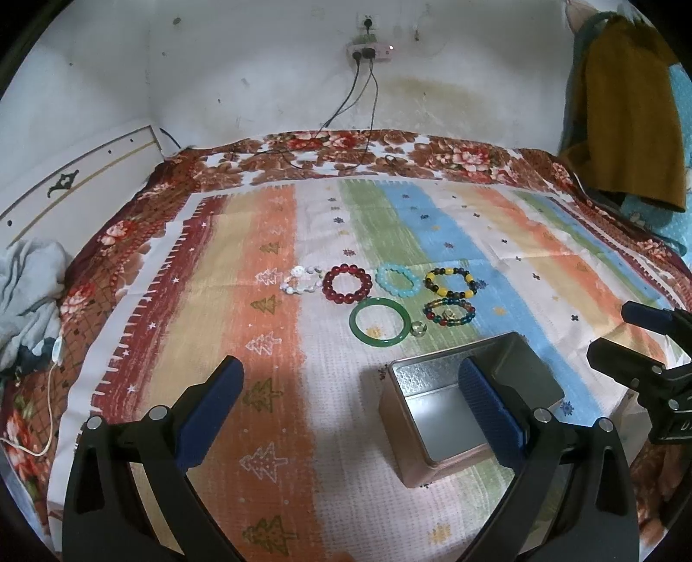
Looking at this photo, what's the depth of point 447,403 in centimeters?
23.8 cm
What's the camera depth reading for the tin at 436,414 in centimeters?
22.9 cm
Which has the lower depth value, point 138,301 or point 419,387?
point 419,387
